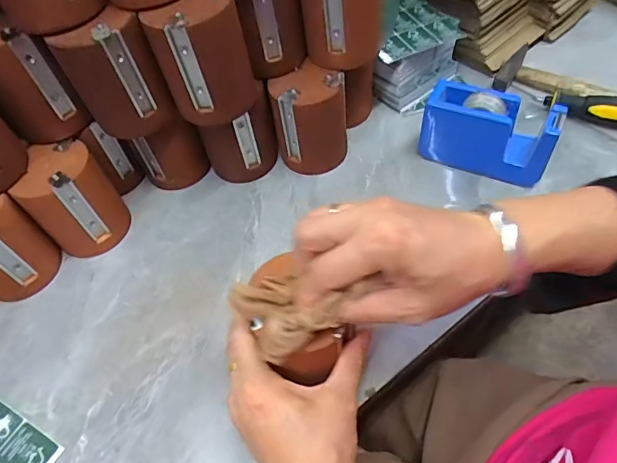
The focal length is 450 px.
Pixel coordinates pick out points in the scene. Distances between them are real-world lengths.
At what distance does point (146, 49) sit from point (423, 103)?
34.1cm

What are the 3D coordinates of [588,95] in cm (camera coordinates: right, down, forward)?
(33.0, -16.0, 53.3)

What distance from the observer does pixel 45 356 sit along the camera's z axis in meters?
0.420

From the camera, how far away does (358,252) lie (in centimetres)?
25.8

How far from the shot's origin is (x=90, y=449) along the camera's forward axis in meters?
0.369

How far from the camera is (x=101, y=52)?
363mm

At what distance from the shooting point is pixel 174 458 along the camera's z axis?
1.178ft

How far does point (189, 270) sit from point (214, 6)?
0.247m

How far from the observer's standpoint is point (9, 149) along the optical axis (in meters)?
0.413

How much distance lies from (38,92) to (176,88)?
121 millimetres

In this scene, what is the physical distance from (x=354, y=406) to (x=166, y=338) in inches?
7.71

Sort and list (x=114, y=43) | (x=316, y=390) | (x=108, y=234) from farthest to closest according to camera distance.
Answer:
(x=108, y=234)
(x=114, y=43)
(x=316, y=390)

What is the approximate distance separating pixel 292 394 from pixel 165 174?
11.83 inches

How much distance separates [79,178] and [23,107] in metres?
0.078

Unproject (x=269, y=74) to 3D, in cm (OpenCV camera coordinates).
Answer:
(-4.0, -16.1, 46.3)

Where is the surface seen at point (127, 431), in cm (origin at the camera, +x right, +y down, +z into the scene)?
(-15.0, 16.6, 37.5)

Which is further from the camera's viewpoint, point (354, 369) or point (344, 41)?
point (344, 41)

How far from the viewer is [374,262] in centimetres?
25.7

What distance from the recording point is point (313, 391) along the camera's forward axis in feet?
1.037

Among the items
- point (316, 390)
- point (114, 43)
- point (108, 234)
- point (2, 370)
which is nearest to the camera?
point (316, 390)

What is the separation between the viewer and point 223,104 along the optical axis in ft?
1.378

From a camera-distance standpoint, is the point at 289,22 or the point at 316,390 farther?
the point at 289,22

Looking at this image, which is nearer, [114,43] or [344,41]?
[114,43]
